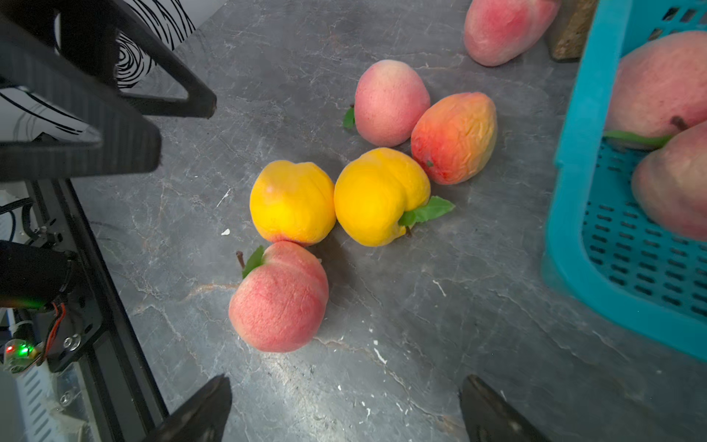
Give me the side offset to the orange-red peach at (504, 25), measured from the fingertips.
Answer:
Right: 14.4 cm
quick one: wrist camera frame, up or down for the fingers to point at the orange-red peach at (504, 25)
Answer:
Up
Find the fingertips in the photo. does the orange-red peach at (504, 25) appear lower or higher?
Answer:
Higher
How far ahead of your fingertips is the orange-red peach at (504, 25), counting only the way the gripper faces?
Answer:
21.6 cm
